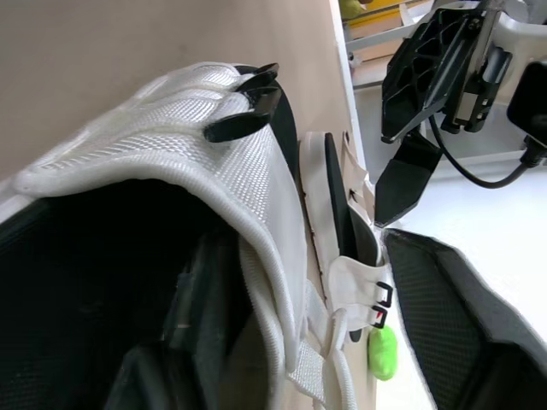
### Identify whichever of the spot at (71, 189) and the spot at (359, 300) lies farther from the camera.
the spot at (359, 300)

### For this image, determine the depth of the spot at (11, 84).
about 0.086 m

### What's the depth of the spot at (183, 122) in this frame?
about 0.082 m

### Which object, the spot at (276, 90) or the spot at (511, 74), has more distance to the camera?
the spot at (511, 74)

